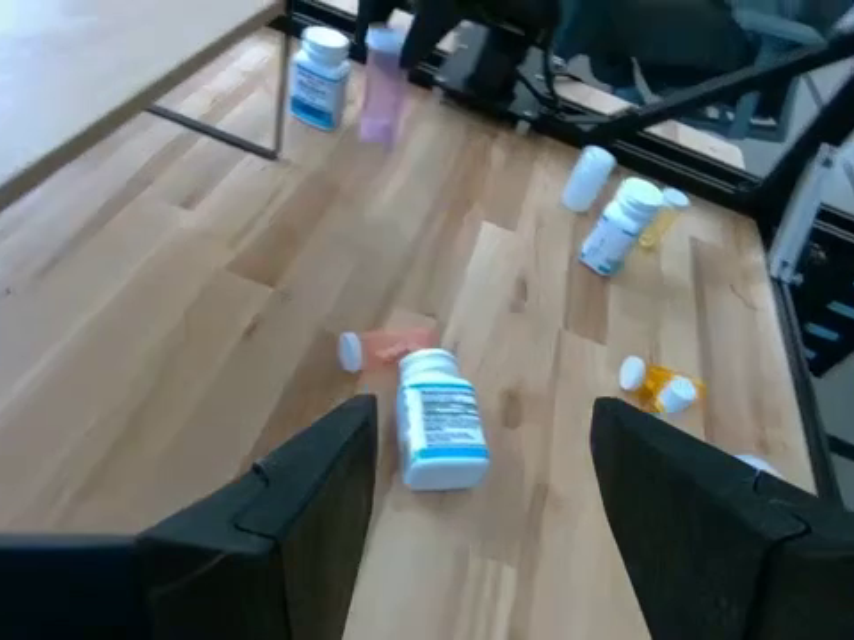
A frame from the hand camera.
To drag the white-capped medicine bottle @ (445,459) away from the labelled bottle @ (666,392), should I pull it rightward in the picture? no
Scanning this image left to right, as in English, would you reach the labelled bottle @ (666,392) after or before the centre? after
